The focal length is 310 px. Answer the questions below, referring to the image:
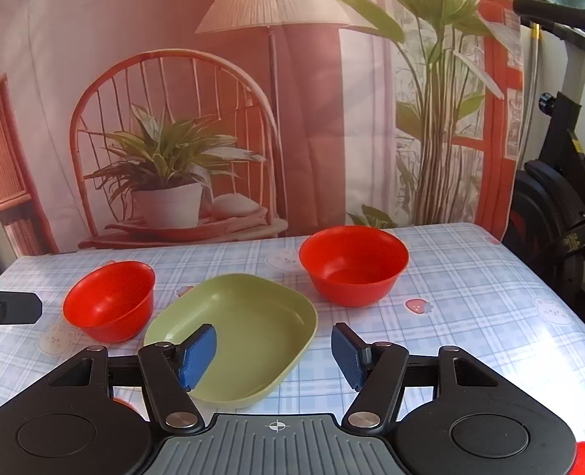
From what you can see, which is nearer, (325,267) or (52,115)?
(325,267)

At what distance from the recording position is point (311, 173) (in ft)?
1.827

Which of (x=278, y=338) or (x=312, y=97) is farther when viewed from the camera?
(x=312, y=97)

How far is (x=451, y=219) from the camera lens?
0.590 meters

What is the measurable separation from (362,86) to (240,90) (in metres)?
0.203

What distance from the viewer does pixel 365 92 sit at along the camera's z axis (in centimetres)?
47.6

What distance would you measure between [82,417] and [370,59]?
1.805 feet

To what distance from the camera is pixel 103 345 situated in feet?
0.951

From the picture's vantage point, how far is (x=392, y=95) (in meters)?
0.478

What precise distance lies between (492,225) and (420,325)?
45.4cm

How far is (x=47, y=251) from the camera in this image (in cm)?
58.0

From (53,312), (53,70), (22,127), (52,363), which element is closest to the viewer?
(52,363)

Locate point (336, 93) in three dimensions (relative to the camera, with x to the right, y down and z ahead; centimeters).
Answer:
(7.5, -24.1, 47.7)

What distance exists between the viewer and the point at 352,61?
0.447 metres

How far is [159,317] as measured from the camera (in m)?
0.286

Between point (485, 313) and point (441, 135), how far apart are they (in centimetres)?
35.4

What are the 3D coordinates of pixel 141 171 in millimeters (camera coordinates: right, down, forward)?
(-280, -127, 521)

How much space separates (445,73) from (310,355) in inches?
19.92

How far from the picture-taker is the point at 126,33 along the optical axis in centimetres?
38.9

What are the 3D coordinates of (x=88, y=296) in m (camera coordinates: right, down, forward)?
(-0.250, 0.070, 0.317)

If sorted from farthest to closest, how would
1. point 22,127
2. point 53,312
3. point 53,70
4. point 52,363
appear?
point 22,127 > point 53,70 > point 53,312 > point 52,363

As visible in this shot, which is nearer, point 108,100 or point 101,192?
point 108,100

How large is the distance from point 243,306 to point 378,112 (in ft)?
1.294
